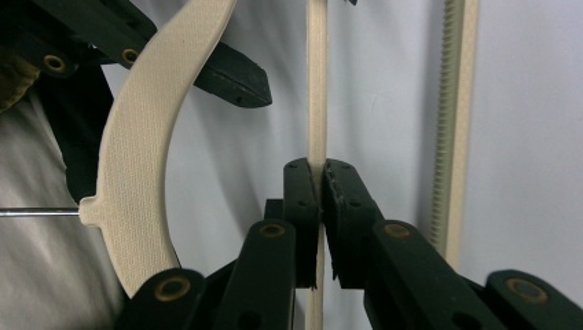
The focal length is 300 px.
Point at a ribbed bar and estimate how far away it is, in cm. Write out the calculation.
Position in the image: (454, 138)
Edges: (438, 132), (468, 134)
Apparent size = √((468 − 438)² + (134 − 132)²) = 30 px
True size ≈ 1.1 cm
Depth = focal length × true size / apparent size = 300 × 1.1 / 30 = 11.0 cm
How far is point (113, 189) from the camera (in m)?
0.088
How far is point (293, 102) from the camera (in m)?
0.130
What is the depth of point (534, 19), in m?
0.107
